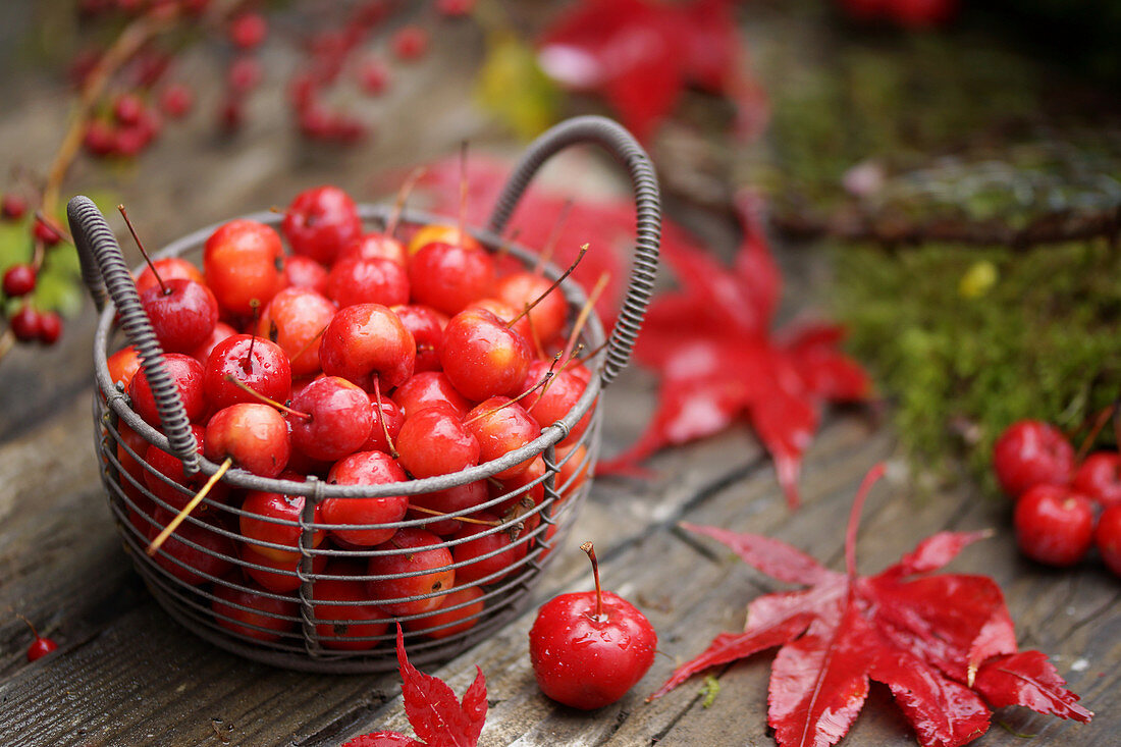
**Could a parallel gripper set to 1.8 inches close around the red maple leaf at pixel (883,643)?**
No

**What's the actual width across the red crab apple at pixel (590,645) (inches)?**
In reality, the red crab apple at pixel (590,645) is 1.0 inches wide.

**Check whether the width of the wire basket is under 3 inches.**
No

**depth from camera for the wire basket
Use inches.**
From the lens, the wire basket is about 9.4 inches away.

